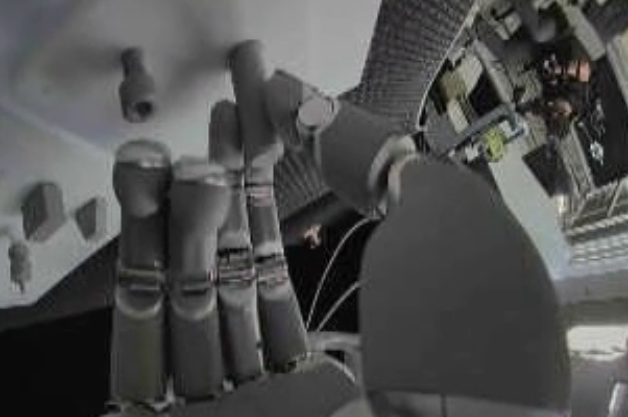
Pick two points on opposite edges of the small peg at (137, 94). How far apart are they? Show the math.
Real span ≈ 2.2 cm
Edges: (137, 48), (137, 121)
Apparent span = 121 − 48 = 73 px
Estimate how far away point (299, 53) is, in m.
0.15
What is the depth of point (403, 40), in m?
0.20
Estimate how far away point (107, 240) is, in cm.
21.1
